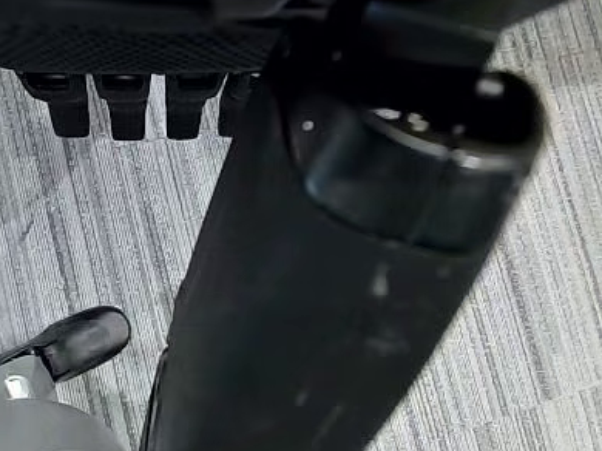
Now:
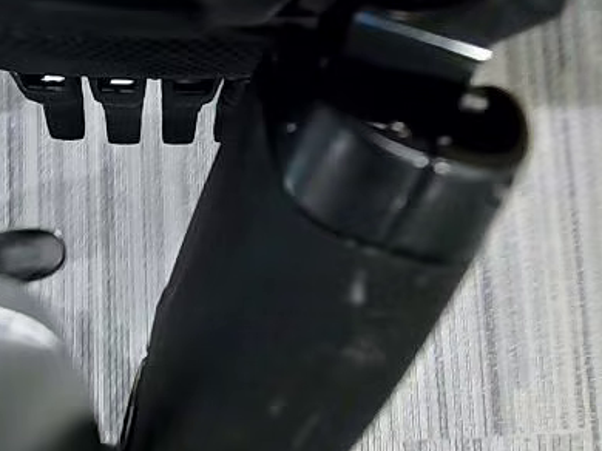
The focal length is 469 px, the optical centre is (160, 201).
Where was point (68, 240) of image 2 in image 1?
[130, 313]
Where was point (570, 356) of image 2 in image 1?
[590, 314]
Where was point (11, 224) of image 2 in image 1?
[71, 310]
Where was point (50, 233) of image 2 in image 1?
[111, 309]
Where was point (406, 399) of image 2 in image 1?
[467, 388]
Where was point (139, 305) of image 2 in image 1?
hidden
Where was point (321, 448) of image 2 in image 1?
on the gripper
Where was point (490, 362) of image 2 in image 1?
[528, 336]
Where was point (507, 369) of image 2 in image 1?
[543, 339]
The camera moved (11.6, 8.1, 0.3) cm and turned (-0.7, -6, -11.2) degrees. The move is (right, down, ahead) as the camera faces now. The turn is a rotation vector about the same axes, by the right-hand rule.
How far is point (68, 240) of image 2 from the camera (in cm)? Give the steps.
In image 1: (130, 313)
Lens distortion: small
With the camera's turn undone = (130, 313) rotated by (0.7, 6, 11.2) degrees = (158, 303)
Parallax in x = 158 - 68 = 90 px
Pixels from centre = 158 - 160 = -2 px
Depth = (focal length · move right - pixels from centre · move ahead) / parallax = (469 · 11.6 - (-2) · 0.3) / 90 = (5440.4 - (-0.6)) / 90 = 5441 / 90 = 60.5 cm
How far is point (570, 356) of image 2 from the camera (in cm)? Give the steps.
In image 1: (590, 314)
Lens distortion: small
With the camera's turn undone = (590, 314) rotated by (0.7, 6, 11.2) degrees = (653, 415)
Parallax in x = 653 - 570 = 83 px
Pixels from centre = 653 - 160 = 493 px
Depth = (focal length · move right - pixels from centre · move ahead) / parallax = (469 · 11.6 - 493 · 0.3) / 83 = (5440.4 - 147.9) / 83 = 5292.5 / 83 = 63.8 cm
